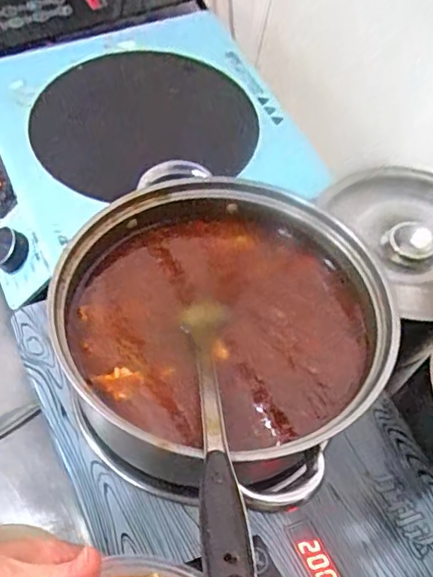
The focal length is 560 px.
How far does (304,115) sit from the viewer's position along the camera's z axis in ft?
3.136

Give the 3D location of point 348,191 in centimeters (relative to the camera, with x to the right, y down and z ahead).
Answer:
(11.8, -7.8, 60.3)

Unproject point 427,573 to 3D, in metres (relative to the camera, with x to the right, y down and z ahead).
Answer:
(0.161, 0.218, 0.412)

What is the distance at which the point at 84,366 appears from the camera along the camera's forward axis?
15.44 inches

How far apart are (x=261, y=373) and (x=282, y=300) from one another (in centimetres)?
6.9

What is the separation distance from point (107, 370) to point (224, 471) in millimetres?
129

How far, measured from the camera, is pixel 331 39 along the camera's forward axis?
0.901 metres

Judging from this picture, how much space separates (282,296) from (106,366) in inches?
5.78

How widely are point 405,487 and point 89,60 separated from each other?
0.599m

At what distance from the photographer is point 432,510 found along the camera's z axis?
44.8 cm

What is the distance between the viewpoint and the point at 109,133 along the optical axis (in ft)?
2.480

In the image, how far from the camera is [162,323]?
0.431 m

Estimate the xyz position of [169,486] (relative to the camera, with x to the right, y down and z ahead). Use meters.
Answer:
(-0.036, 0.156, 0.418)

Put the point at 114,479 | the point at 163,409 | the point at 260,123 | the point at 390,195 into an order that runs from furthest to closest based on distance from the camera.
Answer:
the point at 260,123
the point at 390,195
the point at 114,479
the point at 163,409

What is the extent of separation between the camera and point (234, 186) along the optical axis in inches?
19.46

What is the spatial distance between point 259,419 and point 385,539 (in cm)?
15.1

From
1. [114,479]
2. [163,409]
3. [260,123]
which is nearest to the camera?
[163,409]

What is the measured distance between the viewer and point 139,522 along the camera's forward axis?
415mm

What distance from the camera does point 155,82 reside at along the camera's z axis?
761mm

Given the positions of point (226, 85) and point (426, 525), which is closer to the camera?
point (426, 525)

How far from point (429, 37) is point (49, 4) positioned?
1.537 ft

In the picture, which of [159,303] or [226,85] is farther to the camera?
[226,85]
